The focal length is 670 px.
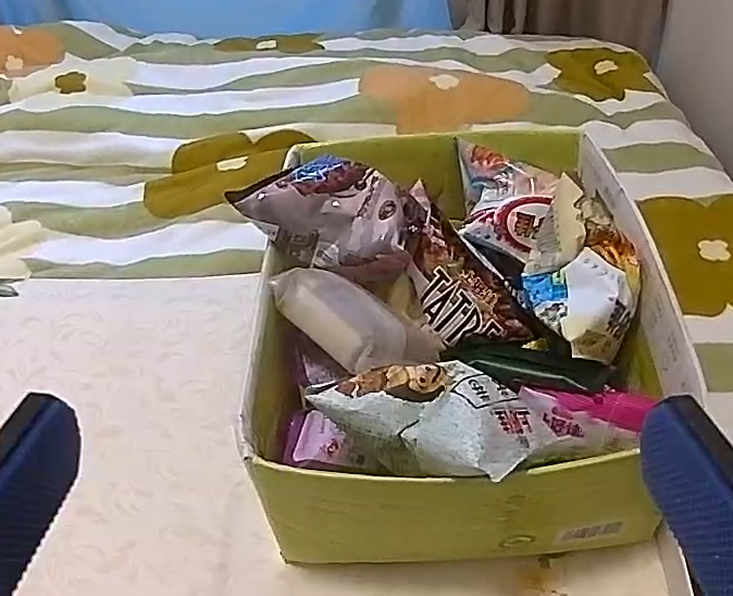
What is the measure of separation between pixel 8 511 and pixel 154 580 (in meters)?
0.36

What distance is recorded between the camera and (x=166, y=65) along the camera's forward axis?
1287mm

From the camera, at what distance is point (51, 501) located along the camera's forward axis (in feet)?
0.33

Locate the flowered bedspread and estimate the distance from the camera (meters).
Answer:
[5, 145], 1.105 meters

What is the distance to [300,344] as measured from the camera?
1.452 feet

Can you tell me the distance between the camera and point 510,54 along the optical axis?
133.9cm

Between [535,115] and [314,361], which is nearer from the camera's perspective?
[314,361]

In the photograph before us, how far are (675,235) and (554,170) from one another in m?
0.45

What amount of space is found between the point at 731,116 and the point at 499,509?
1157mm

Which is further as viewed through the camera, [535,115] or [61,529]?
[535,115]

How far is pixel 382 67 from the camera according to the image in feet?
3.89

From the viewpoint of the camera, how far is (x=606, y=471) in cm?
31.7

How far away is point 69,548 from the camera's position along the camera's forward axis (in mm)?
410

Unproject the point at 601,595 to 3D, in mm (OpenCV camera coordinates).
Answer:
(150, 195, 380)

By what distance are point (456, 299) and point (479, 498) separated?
0.14 meters

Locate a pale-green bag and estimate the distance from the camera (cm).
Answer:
[420,418], 32.9 cm

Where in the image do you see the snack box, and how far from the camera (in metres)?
(463,509), 0.335 metres

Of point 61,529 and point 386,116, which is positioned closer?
point 61,529

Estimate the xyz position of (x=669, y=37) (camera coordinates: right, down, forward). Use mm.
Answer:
(733, -604, 1387)

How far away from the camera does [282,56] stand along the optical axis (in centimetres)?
131.3
